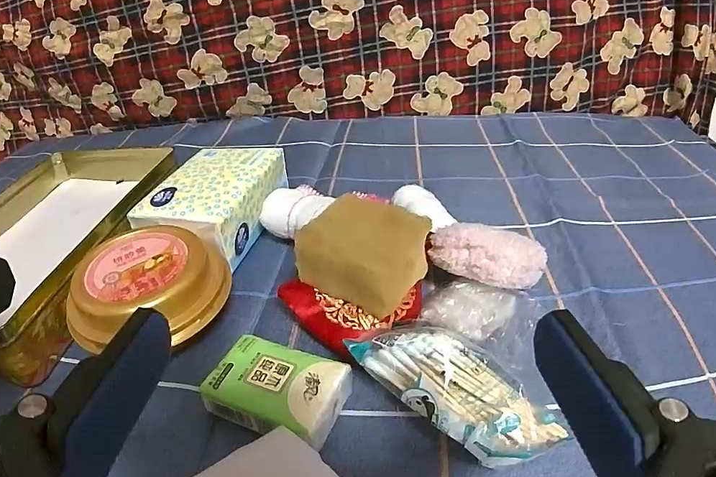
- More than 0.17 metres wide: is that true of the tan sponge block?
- No
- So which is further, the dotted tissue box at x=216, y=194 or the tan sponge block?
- The dotted tissue box
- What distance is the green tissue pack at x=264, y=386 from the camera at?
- 0.205 metres
